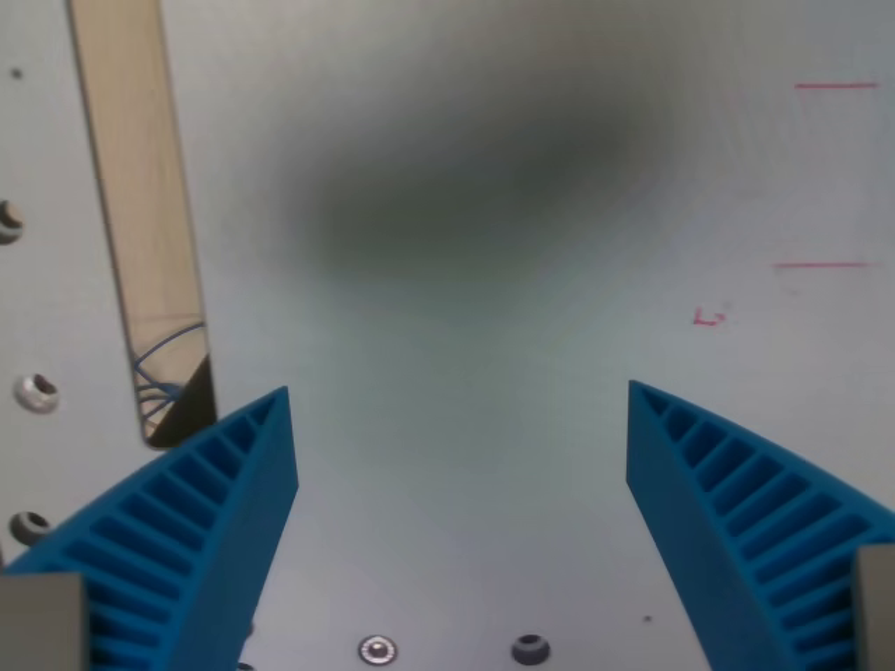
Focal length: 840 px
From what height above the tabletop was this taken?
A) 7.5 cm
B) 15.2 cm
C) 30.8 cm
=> C)
